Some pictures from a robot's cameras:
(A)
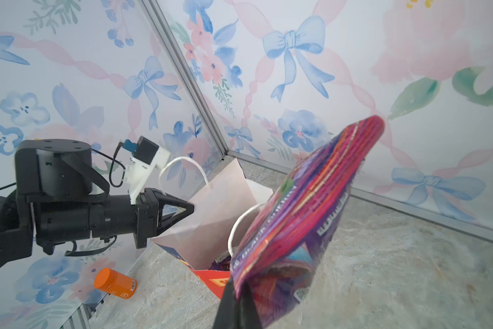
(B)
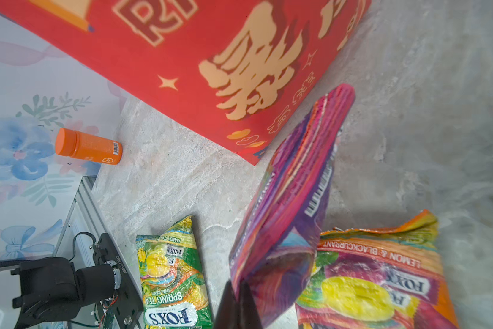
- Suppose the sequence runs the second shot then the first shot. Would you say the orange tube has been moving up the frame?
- No.
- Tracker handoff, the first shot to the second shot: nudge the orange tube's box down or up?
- Up.
